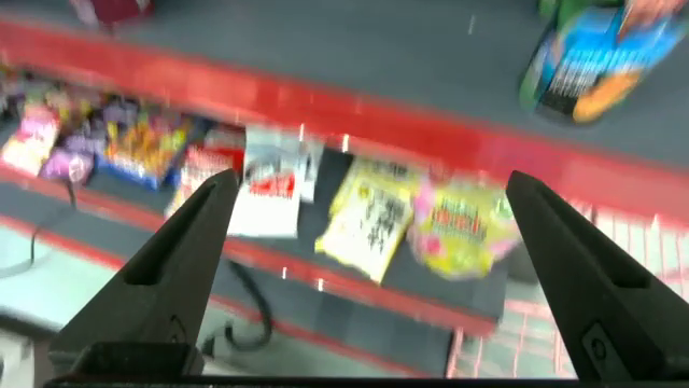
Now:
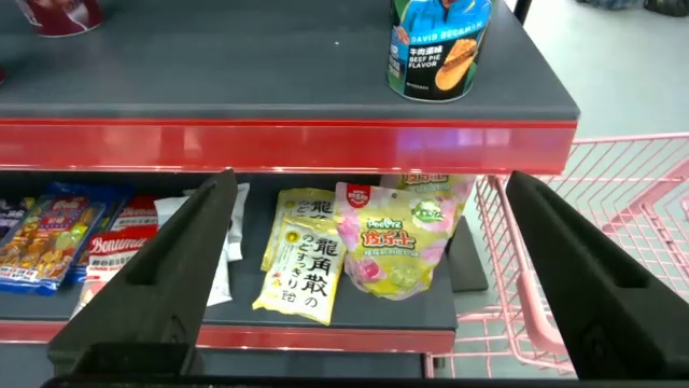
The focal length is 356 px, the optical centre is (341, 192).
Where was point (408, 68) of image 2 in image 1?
[547, 89]
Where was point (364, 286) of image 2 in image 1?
[422, 258]
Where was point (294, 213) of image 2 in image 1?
[370, 169]
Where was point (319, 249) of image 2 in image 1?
[386, 212]
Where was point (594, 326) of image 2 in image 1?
on the gripper
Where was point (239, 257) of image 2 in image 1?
[311, 197]
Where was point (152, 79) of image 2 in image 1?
[280, 37]
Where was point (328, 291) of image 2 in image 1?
[386, 252]
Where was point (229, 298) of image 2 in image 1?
[295, 233]
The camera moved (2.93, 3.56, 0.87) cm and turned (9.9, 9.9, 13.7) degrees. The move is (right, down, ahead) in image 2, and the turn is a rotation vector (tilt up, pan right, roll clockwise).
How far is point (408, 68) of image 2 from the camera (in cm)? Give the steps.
Same point in image 1: (547, 89)
Lens distortion: small
With the camera's turn undone = (547, 89) rotated by (-9.9, -9.9, -13.7) degrees = (446, 124)
Disparity in y = 124 - 68 = 56 px
Pixels from centre = 124 - 192 = -68 px
Depth = (focal length × move down - pixels from centre × move ahead) / disparity = (356 × 3.56 - (-68) × 0.87) / 56 = (1267.36 - (-59.16)) / 56 = 1326.52 / 56 = 23.7 cm
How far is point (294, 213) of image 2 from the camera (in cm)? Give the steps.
Same point in image 1: (370, 169)
Lens distortion: small
With the camera's turn undone = (370, 169) rotated by (-9.9, -9.9, -13.7) degrees = (310, 231)
Disparity in y = 231 - 213 = 18 px
Pixels from centre = 231 - 192 = 39 px
Depth = (focal length × move down - pixels from centre × move ahead) / disparity = (356 × 3.56 - 39 × 0.87) / 18 = (1267.36 - 33.93) / 18 = 1233.43 / 18 = 68.5 cm
